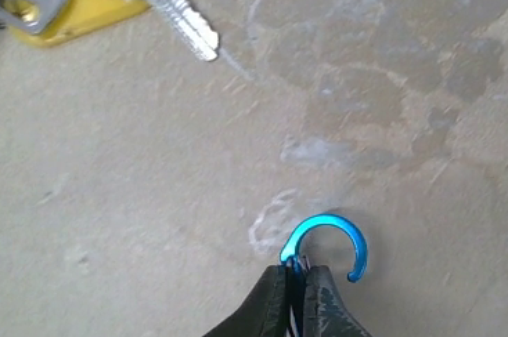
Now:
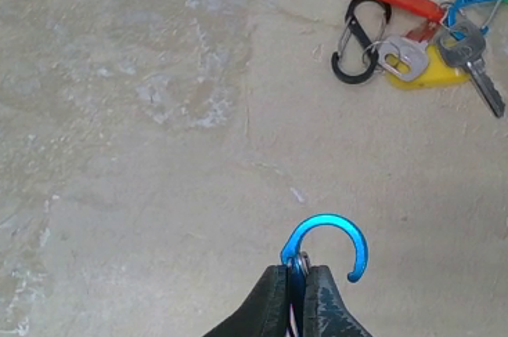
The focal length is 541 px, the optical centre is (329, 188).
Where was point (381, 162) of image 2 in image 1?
[32, 175]
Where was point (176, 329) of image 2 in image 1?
out of view
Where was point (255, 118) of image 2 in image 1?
out of view
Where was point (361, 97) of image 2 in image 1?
out of view
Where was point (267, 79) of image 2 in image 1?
out of view
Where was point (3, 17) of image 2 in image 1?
out of view
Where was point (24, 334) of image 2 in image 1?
out of view
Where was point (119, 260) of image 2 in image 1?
out of view
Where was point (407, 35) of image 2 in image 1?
out of view
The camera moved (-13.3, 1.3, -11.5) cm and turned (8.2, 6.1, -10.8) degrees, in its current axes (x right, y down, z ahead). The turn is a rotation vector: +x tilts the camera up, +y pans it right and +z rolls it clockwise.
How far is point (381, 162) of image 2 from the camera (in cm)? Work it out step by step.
Match in image 1: (32, 175)
Lens distortion: small
With the camera's turn undone = (32, 175) rotated by (-8.2, -6.1, 10.8) degrees = (-46, 189)
Disparity in x = -46 − 381 = -427 px
Pixels from centre = -46 − 329 = -375 px
Depth = (focal length × move right − pixels from centre × move ahead) / disparity = (541 × (-13.3) − (-375) × (-11.5)) / (-427) = (-7195.3 − 4312.5) / (-427) = -11507.8 / (-427) = 27.0 cm
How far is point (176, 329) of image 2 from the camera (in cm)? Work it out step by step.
Match in image 1: out of view, so can't triangulate
Depth by eye ≈ 25.0 cm
